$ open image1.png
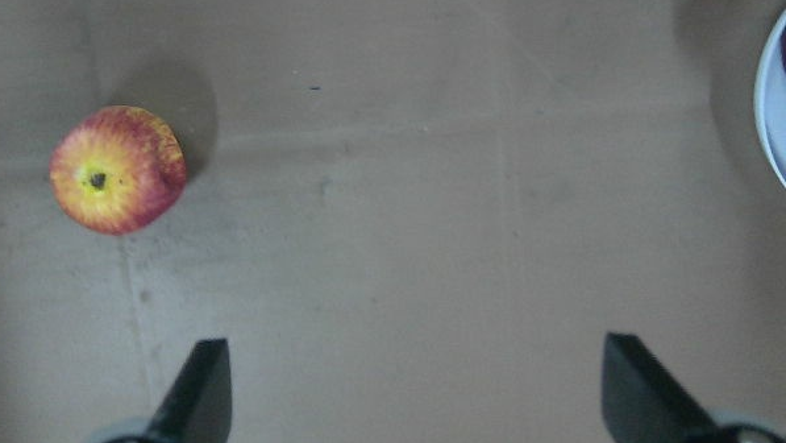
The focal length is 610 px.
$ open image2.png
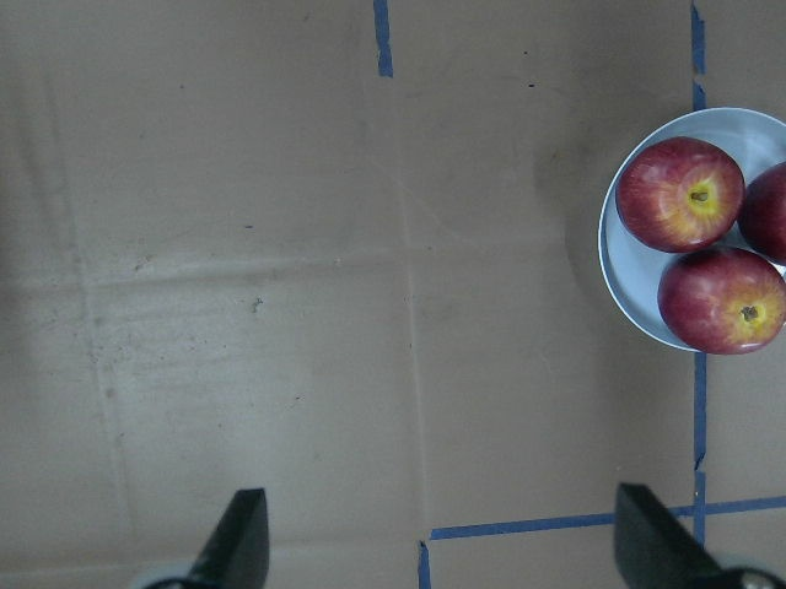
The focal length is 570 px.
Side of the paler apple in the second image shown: right.
